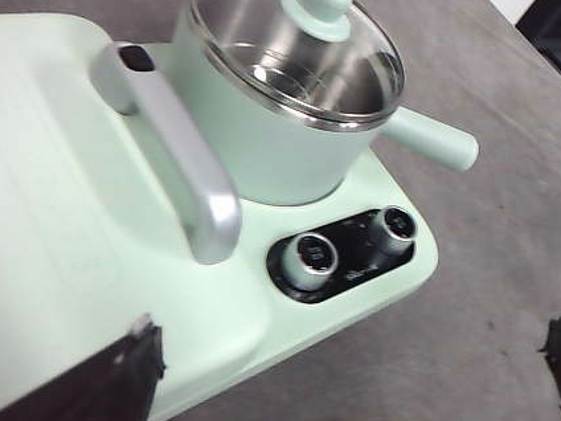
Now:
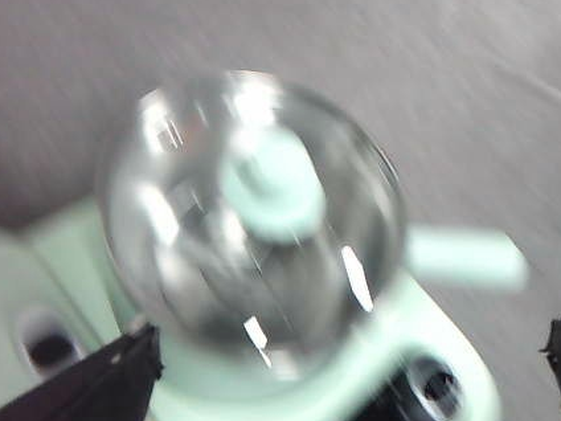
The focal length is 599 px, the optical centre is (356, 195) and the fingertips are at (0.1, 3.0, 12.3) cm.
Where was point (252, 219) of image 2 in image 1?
[299, 21]
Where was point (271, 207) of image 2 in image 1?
[315, 18]
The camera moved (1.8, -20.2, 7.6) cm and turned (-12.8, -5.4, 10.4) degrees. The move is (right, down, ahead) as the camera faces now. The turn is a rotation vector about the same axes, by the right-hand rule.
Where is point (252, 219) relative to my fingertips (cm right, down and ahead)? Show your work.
Match in image 1: (299, 21)
Lens distortion: small
Corrected for the turn = (299, 21) rotated by (12.8, 5.4, -10.4) degrees = (307, -125)
Disparity in y = -125 − 219 = -344 px
Pixels from centre = -125 − 195 = -320 px
Depth = (focal length × move down − pixels from centre × move ahead) ÷ disparity = (599 × (-20.2) − (-320) × 7.6) ÷ (-344) = (-12099.8 − (-2432)) ÷ (-344) = -9667.8 ÷ (-344) = 28.1 cm
Right of the camera = (x − centre x) × depth ÷ focal length = (252 − 356) × 28.1 ÷ 599 = -4.9 cm
Down from the camera = (y − centre y) × depth ÷ focal length = (219 − 195) × 28.1 ÷ 599 = 1.1 cm
Offset = (right, down, depth) − fingertips = (-4.9, 1.1, 28.1) − (0.1, 3.0, 12.3) = (-5.0, -1.9, 15.8) cm
If I closed now, would that point be between the fingertips? no
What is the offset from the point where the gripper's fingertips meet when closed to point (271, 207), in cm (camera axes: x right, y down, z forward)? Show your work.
Match in image 1: (315, 18)
Lens distortion: small
Corrected for the turn = (315, 18) rotated by (12.8, 5.4, -10.4) degrees = (323, -132)
Disparity in y = -132 − 207 = -339 px
Pixels from centre = -132 − 195 = -327 px
Depth = (focal length × move down − pixels from centre × move ahead) ÷ disparity = (599 × (-20.2) − (-327) × 7.6) ÷ (-339) = (-12099.8 − (-2485.2)) ÷ (-339) = -9614.6 ÷ (-339) = 28.4 cm
Right of the camera = (x − centre x) × depth ÷ focal length = (271 − 356) × 28.4 ÷ 599 = -4.0 cm
Down from the camera = (y − centre y) × depth ÷ focal length = (207 − 195) × 28.4 ÷ 599 = 0.6 cm
Offset = (right, down, depth) − fingertips = (-4.0, 0.6, 28.4) − (0.1, 3.0, 12.3) = (-4.1, -2.4, 16.1) cm
If I closed now, would that point be between the fingertips? no
